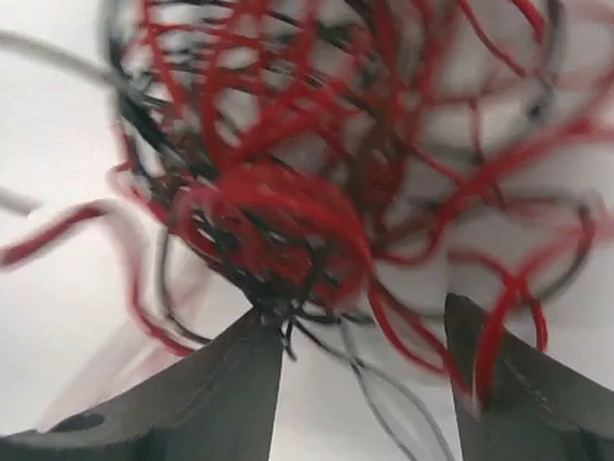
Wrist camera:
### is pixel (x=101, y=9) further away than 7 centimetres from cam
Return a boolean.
true

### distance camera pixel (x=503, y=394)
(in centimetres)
Approximately 8 centimetres.

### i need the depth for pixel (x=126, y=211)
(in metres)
Pixel (x=126, y=211) sits about 0.18 metres away.

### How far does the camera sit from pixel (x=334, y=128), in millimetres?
Close to 137 millimetres.

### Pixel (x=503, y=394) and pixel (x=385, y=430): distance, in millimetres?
About 86 millimetres, straight-line.

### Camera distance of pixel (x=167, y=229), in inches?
7 inches from the camera.

